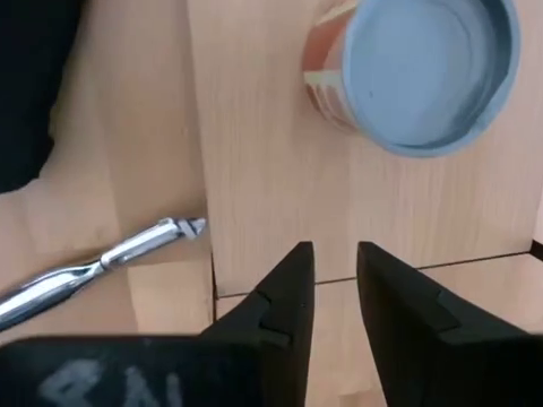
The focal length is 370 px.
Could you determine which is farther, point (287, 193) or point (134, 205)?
point (134, 205)

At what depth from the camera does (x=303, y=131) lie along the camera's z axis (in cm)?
17.7

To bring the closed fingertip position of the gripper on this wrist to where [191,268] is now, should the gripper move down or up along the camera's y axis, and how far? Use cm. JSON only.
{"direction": "down", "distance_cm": 2.3}

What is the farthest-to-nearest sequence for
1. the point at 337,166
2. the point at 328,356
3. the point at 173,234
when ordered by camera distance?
the point at 328,356
the point at 173,234
the point at 337,166

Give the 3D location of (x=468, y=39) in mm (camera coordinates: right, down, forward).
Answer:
(68, -57, 121)

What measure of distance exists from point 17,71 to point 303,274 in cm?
17.0

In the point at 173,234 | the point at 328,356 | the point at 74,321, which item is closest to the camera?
the point at 173,234

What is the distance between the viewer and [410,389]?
69 mm

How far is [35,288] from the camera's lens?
221 mm

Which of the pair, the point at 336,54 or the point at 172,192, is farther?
the point at 172,192

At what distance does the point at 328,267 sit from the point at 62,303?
161 millimetres

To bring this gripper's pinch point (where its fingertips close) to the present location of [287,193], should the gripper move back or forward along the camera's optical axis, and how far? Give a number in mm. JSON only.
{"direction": "forward", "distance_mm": 77}

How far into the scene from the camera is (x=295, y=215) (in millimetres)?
190

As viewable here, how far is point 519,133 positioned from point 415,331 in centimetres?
18.5

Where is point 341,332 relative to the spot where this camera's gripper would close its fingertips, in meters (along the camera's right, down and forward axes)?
(0.029, 0.071, 0.142)

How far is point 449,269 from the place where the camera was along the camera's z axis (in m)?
0.217

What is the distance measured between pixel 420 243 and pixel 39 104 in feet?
0.685

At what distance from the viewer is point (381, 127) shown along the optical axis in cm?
12.5

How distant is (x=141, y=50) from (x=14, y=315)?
168 millimetres

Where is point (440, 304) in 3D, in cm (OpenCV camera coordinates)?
(3.2, 1.9, 6.6)

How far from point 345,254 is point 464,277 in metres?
0.095

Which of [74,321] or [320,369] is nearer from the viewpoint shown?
[74,321]

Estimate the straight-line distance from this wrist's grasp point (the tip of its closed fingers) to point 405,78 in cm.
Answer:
6.8

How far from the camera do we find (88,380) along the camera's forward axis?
0.036 meters

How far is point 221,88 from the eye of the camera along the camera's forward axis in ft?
0.545

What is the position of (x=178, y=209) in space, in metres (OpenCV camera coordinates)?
(-0.056, 0.004, 0.226)

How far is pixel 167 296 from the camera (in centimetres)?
24.3
